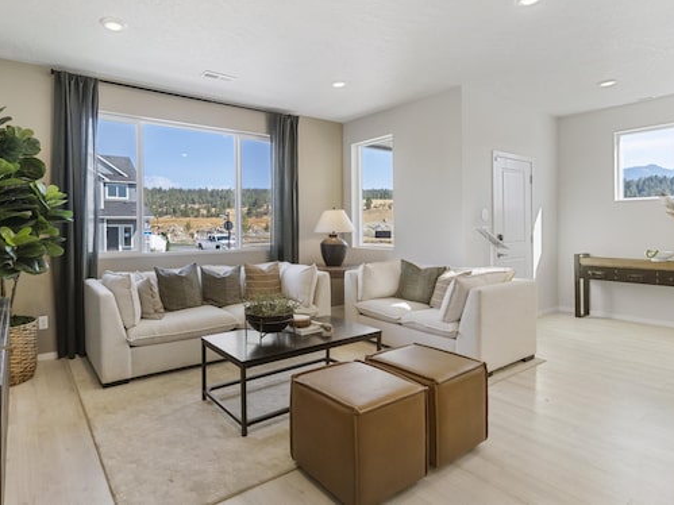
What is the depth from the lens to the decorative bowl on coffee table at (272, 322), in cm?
267.8
